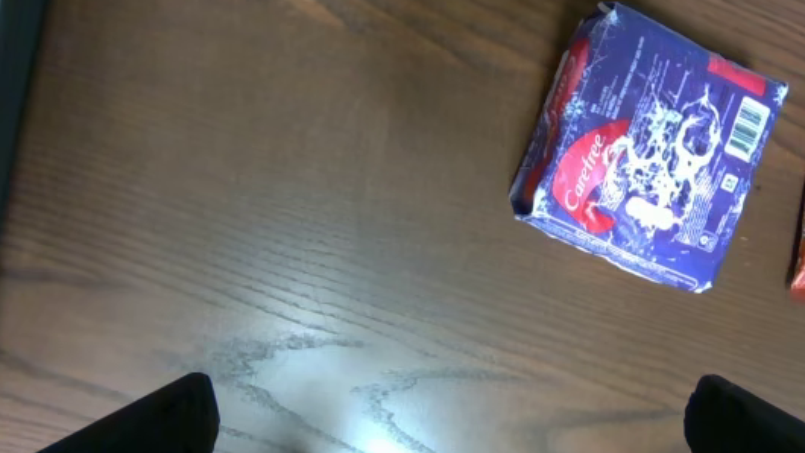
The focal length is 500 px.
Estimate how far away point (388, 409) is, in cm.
32.0
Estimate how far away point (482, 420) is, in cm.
32.9
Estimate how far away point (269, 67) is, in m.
0.289
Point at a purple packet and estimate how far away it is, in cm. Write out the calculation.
Location: (634, 178)
Opposite edges: (603, 257), (689, 41)
Apparent size = √((689 − 603)² + (257 − 41)²) = 232 px
Physical size ≈ 12.5 cm
Depth = focal length × physical size ÷ apparent size = 500 × 12.5 ÷ 232 = 26.9 cm
